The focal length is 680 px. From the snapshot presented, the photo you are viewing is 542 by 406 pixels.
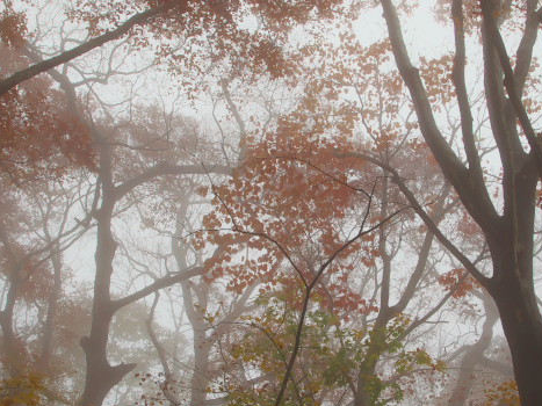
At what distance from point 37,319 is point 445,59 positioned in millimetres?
13330

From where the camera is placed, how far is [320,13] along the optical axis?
796cm

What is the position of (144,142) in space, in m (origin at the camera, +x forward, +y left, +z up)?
(14.68, 2.73, 1.27)

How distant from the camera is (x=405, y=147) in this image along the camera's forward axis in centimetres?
1177

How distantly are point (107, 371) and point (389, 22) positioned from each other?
7.17m

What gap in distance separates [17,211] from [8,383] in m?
11.5

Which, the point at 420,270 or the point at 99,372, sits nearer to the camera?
the point at 420,270

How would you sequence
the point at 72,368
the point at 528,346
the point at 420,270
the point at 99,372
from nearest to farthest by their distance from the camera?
1. the point at 528,346
2. the point at 420,270
3. the point at 99,372
4. the point at 72,368

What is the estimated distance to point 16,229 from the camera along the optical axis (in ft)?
52.5

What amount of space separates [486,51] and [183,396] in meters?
14.8

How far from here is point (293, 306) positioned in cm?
628

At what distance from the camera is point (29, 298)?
15.7 metres

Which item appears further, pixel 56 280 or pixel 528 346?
pixel 56 280

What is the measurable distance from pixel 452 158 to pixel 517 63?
1.16 meters

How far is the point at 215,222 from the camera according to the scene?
799cm

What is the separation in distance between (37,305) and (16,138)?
34.5 ft

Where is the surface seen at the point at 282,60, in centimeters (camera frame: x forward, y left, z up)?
(794, -13, 161)

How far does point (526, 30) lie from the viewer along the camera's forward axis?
19.6 feet

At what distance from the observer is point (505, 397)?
696cm

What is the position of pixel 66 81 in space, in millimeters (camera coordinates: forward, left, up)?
(12804, 3823, 2223)

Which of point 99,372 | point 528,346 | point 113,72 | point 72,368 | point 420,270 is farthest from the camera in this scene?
point 72,368

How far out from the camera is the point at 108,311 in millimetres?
11179
